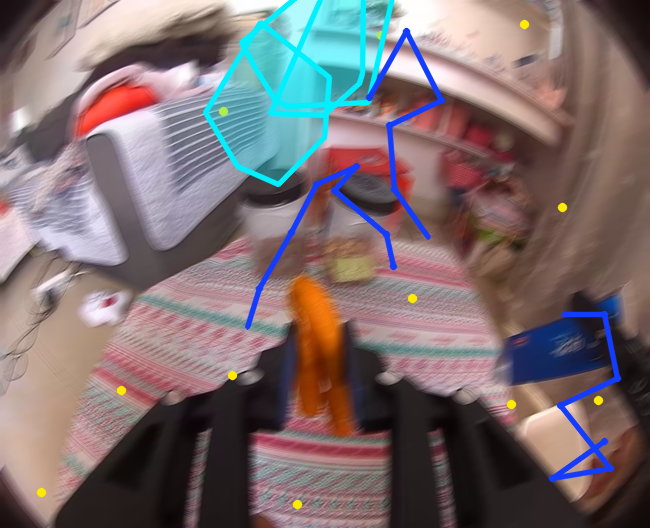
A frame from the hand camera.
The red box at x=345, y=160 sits 86.4 centimeters from the camera.
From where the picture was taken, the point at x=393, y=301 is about 40.0 centimeters away.
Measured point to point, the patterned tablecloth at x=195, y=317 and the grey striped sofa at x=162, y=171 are 32.4 centimeters apart.
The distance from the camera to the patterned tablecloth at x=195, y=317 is 33.7 centimeters.
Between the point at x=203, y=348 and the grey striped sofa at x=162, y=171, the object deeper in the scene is the grey striped sofa at x=162, y=171.
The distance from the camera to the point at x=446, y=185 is 111.1 centimeters.
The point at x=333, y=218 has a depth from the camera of 34.7 centimeters.
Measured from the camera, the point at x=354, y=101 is 81.5 centimeters away.
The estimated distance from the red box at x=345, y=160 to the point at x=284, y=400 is 91.5 centimeters.
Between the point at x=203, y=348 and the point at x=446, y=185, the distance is 126.0 centimeters.
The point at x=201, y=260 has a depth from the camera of 68.1 centimeters.
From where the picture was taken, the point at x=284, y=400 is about 7.0 centimeters away.
